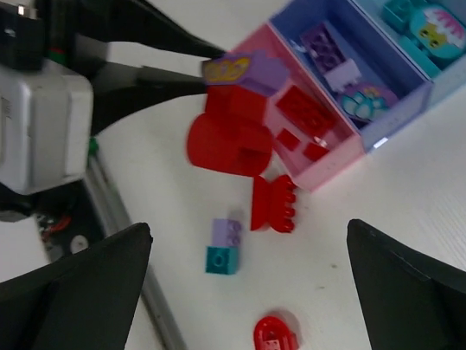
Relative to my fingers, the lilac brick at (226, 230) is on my left.
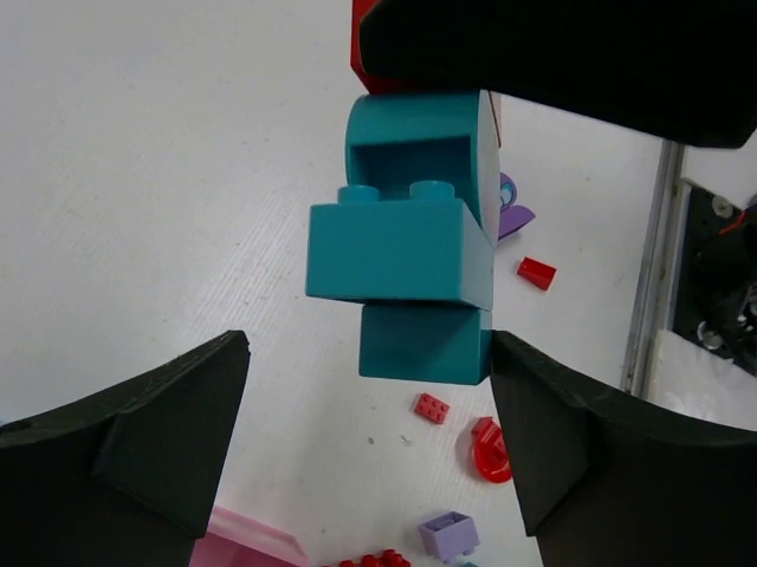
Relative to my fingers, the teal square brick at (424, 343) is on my right.
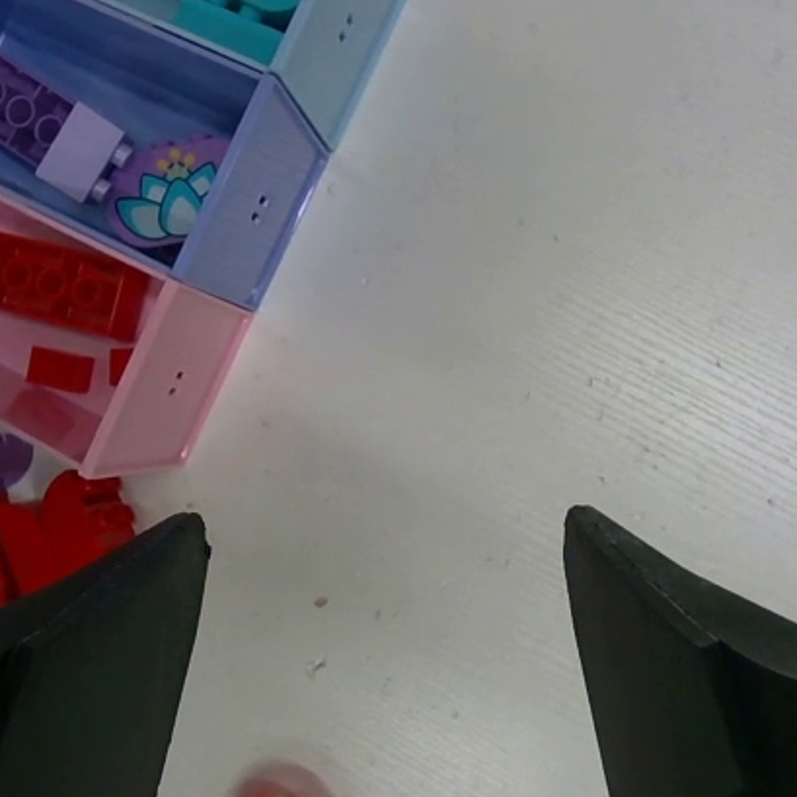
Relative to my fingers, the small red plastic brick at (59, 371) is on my left.
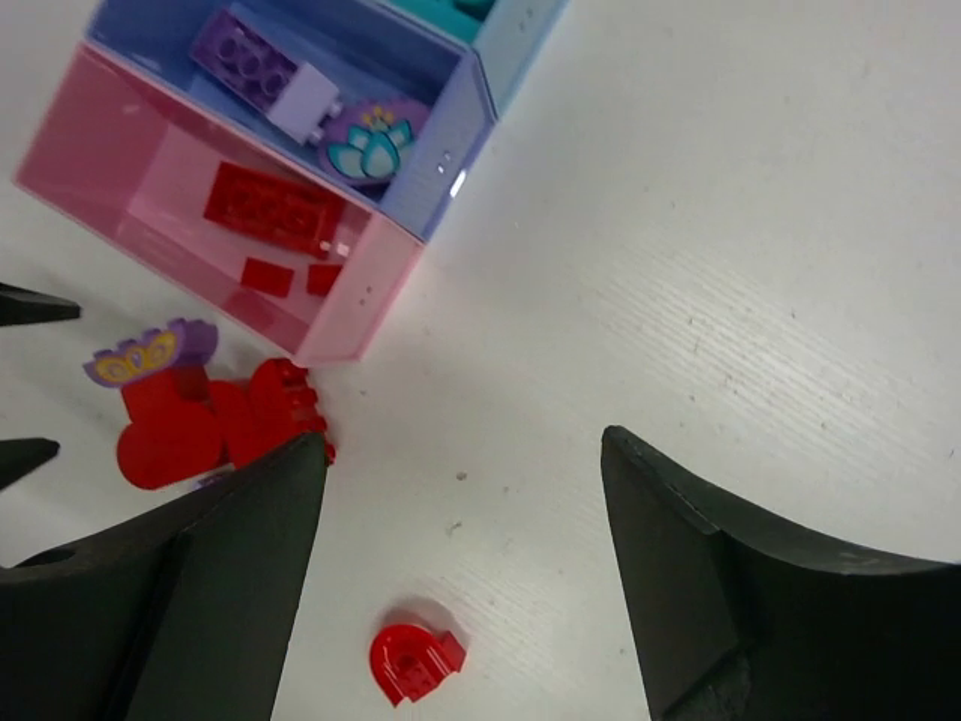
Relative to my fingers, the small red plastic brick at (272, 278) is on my left.
